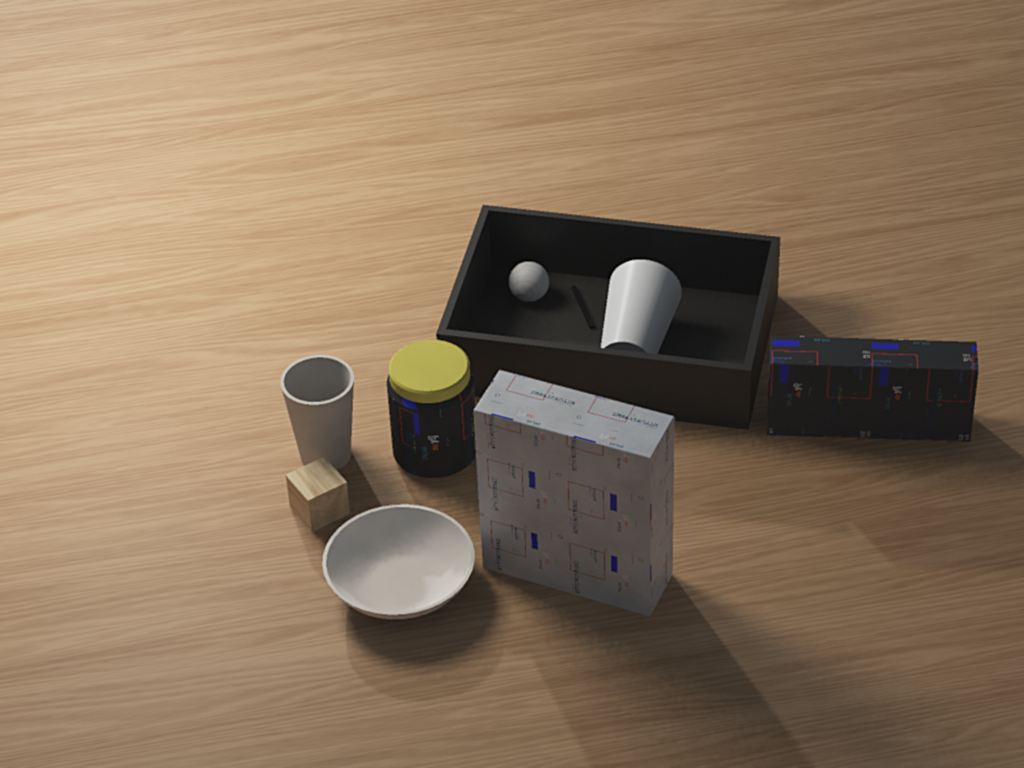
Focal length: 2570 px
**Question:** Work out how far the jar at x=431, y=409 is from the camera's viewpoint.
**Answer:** 2.33 meters.

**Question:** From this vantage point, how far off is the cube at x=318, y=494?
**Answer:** 2.32 meters.

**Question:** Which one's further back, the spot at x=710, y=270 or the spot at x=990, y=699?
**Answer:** The spot at x=710, y=270.

